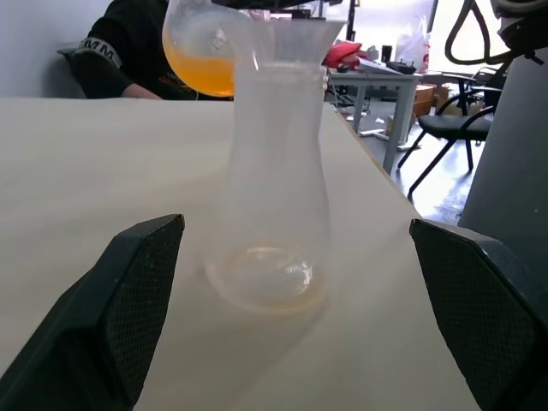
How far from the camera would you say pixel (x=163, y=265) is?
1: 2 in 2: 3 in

2

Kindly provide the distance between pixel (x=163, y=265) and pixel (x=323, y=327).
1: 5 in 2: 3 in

1

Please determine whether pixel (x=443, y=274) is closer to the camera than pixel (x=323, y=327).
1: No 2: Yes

2

